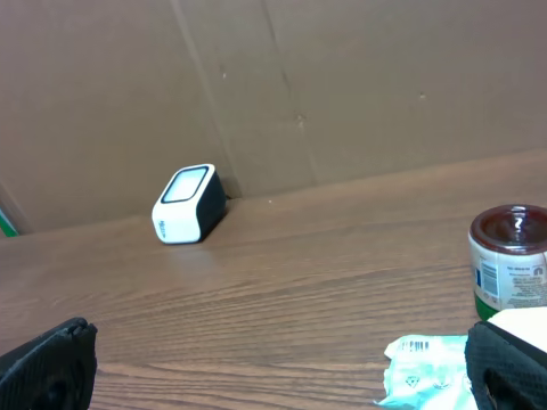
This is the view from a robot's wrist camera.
Query: Estimate how far from the lens the jar at pixel (519, 261) is. Answer in inches. No need to be exact.
Result: 10 inches
Query: What distance separates point (506, 378) from the camera in inches? No need to be exact.
Result: 3 inches
Query: Guess how far the scanner at pixel (187, 205) is from the lens. Answer in inches. No need to be exact.
Result: 23 inches
Query: Compute the depth of point (460, 165) in camera coordinates. Answer in inches. No need to be exact.
Result: 22 inches
Query: Who's closer to the camera, point (27, 95) or point (124, 296)?
Result: Point (124, 296)
Query: Checking: how far is point (451, 125) from my camera right now in inches? No need to be exact.
Result: 21 inches
Query: Does point (519, 47) fall at a range of less than 29 inches from the camera?
Result: Yep
